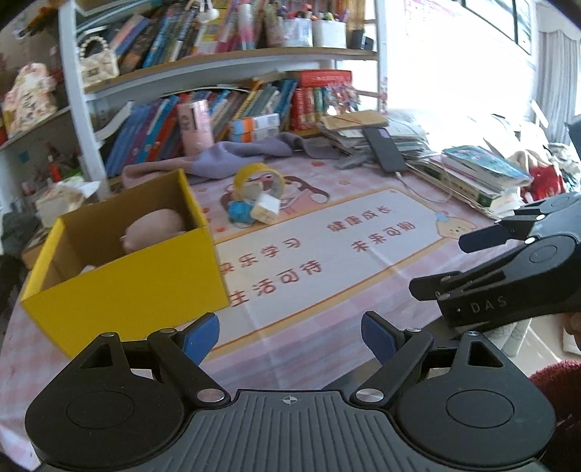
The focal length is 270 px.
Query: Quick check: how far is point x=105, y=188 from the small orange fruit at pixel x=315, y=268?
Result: no small orange fruit in view
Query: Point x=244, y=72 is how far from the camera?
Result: 78.6 cm
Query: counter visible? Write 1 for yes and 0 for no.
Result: 1
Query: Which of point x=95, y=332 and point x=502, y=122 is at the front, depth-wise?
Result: point x=95, y=332
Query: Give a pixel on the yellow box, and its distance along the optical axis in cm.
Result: x=126, y=287, 23.8 cm
